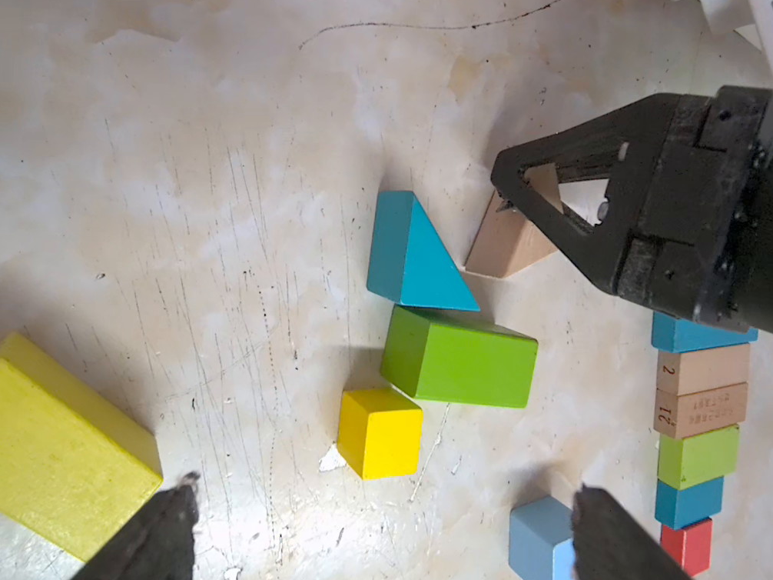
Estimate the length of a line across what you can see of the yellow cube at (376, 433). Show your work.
True size ≈ 3.3 cm
Endpoints: (339, 430), (420, 438)
Size in the image = √((420 − 339)² + (438 − 430)²) = 81 px
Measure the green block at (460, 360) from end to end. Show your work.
True size ≈ 6.5 cm
Endpoints: (384, 348), (531, 373)
Size in the image = √((531 − 384)² + (373 − 348)²) = 149 px
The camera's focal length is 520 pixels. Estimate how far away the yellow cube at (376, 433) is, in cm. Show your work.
Distance = focal length × true size ÷ size in the image = 520 × 3.3 ÷ 81 = 21.2 cm
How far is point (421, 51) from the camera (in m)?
0.225
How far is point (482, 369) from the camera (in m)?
0.214
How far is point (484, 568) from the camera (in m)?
0.260
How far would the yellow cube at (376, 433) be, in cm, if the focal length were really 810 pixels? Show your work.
Distance = focal length × true size ÷ size in the image = 810 × 3.3 ÷ 81 = 33.0 cm
